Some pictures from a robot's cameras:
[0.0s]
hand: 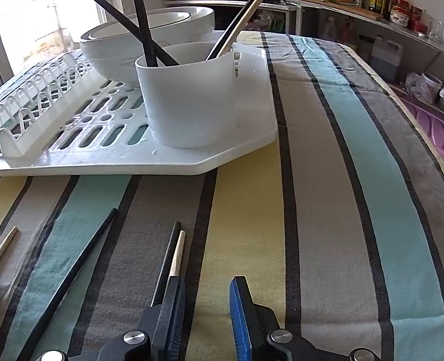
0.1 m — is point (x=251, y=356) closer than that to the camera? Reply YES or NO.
YES

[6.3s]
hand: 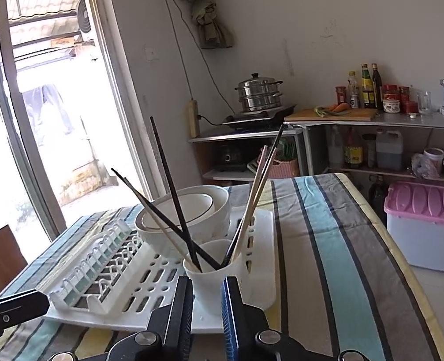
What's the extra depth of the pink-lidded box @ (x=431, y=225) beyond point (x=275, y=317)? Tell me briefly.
0.674 m behind.

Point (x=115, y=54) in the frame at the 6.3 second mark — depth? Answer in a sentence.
I'd say 1.376 m.

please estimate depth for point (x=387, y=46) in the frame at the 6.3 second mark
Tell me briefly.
1.189 m.

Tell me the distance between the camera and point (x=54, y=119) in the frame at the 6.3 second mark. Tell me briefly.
Approximately 2.617 m.

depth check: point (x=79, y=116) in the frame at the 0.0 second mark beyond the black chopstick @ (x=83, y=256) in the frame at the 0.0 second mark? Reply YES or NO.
YES

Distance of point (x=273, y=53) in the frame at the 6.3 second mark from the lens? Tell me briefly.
Roughly 1.653 m from the viewpoint.

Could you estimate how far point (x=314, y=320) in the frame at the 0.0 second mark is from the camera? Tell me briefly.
Close to 0.113 m.

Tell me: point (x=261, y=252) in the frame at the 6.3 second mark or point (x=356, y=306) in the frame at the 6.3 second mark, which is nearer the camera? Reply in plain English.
Point (x=356, y=306) in the frame at the 6.3 second mark, I think.

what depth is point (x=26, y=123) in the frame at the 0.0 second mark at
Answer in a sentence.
It's 0.262 m away.

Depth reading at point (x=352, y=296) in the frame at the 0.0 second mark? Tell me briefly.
Estimated at 0.121 m.

